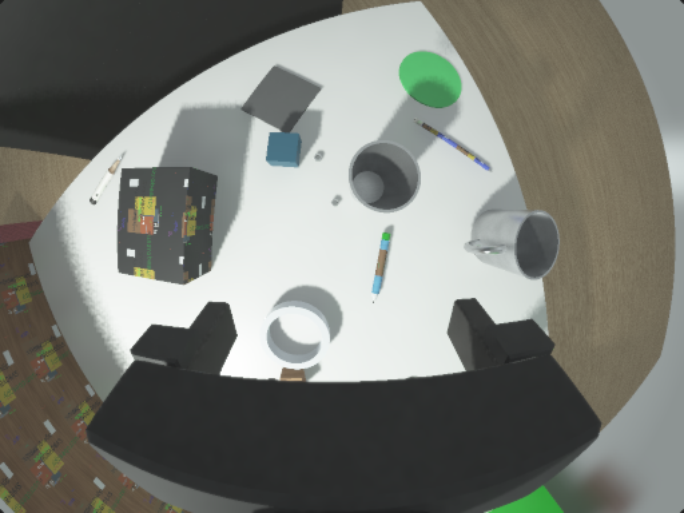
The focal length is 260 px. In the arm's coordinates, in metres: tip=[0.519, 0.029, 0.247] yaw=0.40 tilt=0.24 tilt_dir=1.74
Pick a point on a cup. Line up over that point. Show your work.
Cup: at (384, 177)
Where the gripper would land: (331, 248)
Error right in the picture ≈ 0.067 m
Error up in the picture ≈ 0.092 m
Picture right, in the arm's axes = (cos(yaw), sin(yaw)) = (cos(0.40), sin(0.40)) = (0.921, 0.389)
Picture up, in the arm's axes = (-sin(yaw), cos(yaw)) = (-0.389, 0.921)
Move = error right × picture right + error up × picture up = 0.067 × (0.921, 0.389) + 0.092 × (-0.389, 0.921) = (0.026, 0.111) m
Target = tip + move = (0.519, 0.029) + (0.026, 0.111) = (0.545, 0.140) m
Length of the move = √(0.026² + 0.111²) = 0.114 m
Lined up before the move (within 0.02 m)? 0.114 ≥ 0.02, so no
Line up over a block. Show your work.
Block: at (283, 150)
Where the gripper would land: (331, 248)
Error right in the picture ≈ -0.054 m
Error up in the picture ≈ 0.123 m
Picture right, in the arm's axes = (cos(yaw), sin(yaw)) = (cos(0.40), sin(0.40)) = (0.921, 0.389)
Picture up, in the arm's axes = (-sin(yaw), cos(yaw)) = (-0.389, 0.921)
Move = error right × picture right + error up × picture up = -0.054 × (0.921, 0.389) + 0.123 × (-0.389, 0.921) = (-0.098, 0.092) m
Target = tip + move = (0.519, 0.029) + (-0.098, 0.092) = (0.421, 0.121) m
Length of the move = √((-0.098)² + 0.092²) = 0.134 m
Lined up before the move (within 0.02 m)? 0.134 ≥ 0.02, so no
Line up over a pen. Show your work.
Pen: at (380, 265)
Where the gripper would land: (331, 248)
Error right in the picture ≈ 0.063 m
Error up in the picture ≈ -0.021 m
Picture right, in the arm's axes = (cos(yaw), sin(yaw)) = (cos(0.40), sin(0.40)) = (0.921, 0.389)
Picture up, in the arm's axes = (-sin(yaw), cos(yaw)) = (-0.389, 0.921)
Move = error right × picture right + error up × picture up = 0.063 × (0.921, 0.389) + (-0.021) × (-0.389, 0.921) = (0.066, 0.005) m
Target = tip + move = (0.519, 0.029) + (0.066, 0.005) = (0.585, 0.034) m
Length of the move = √(0.066² + 0.005²) = 0.066 m
Lined up before the move (within 0.02 m)? 0.066 ≥ 0.02, so no
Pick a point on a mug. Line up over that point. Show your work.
Mug: at (504, 234)
Where the gripper would land: (331, 248)
Error right in the picture ≈ 0.204 m
Error up in the picture ≈ 0.025 m
Picture right, in the arm's axes = (cos(yaw), sin(yaw)) = (cos(0.40), sin(0.40)) = (0.921, 0.389)
Picture up, in the arm's axes = (-sin(yaw), cos(yaw)) = (-0.389, 0.921)
Move = error right × picture right + error up × picture up = 0.204 × (0.921, 0.389) + 0.025 × (-0.389, 0.921) = (0.178, 0.102) m
Target = tip + move = (0.519, 0.029) + (0.178, 0.102) = (0.697, 0.131) m
Length of the move = √(0.178² + 0.102²) = 0.205 m
Lined up before the move (within 0.02 m)? 0.205 ≥ 0.02, so no
